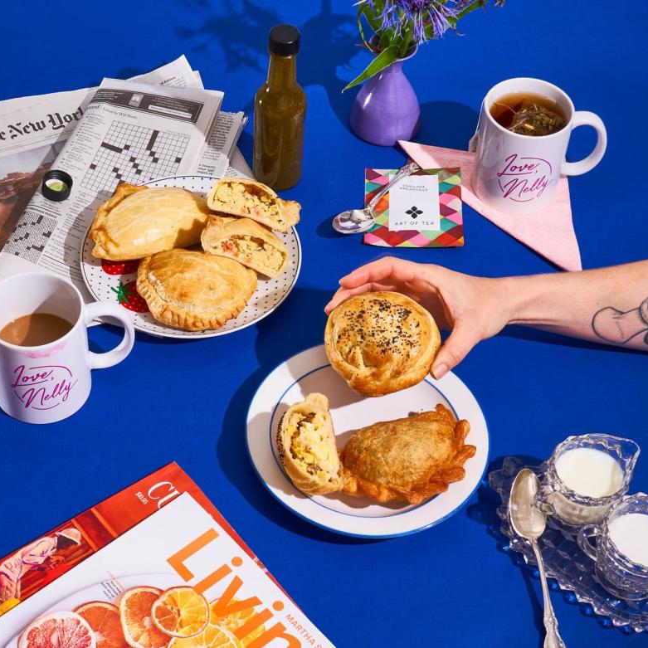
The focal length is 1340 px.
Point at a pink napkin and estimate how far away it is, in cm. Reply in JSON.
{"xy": [518, 226], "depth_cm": 121.7}
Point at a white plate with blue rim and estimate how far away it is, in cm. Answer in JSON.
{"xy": [344, 426], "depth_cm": 108.9}
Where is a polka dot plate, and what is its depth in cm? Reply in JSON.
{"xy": [125, 278], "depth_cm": 117.1}
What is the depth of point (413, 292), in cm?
112.2
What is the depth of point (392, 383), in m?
1.065
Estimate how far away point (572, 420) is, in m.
1.100
